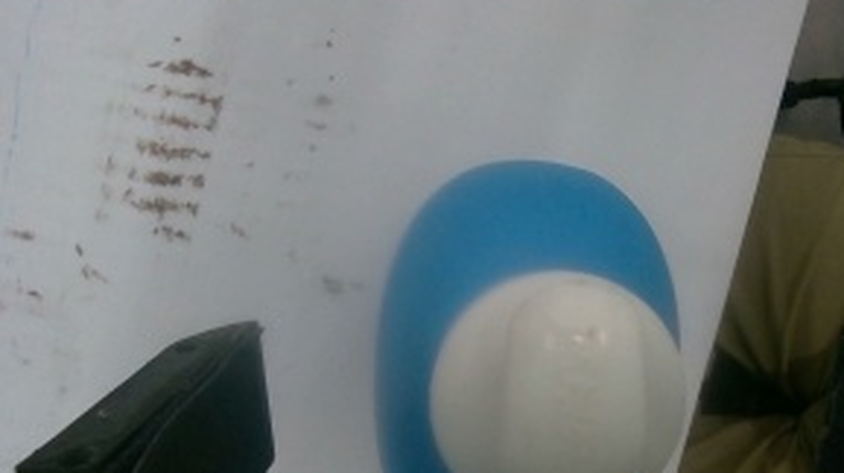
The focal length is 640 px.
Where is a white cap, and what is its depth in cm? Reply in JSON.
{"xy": [559, 375], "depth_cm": 7.0}
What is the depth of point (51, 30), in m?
0.249
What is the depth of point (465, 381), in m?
0.077
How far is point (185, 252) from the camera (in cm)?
25.8
